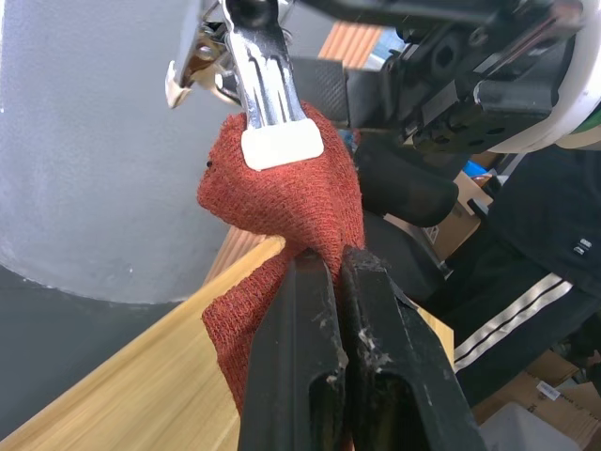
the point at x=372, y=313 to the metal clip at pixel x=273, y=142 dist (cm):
5.0
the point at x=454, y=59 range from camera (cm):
10.5
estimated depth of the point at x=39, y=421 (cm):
21.1
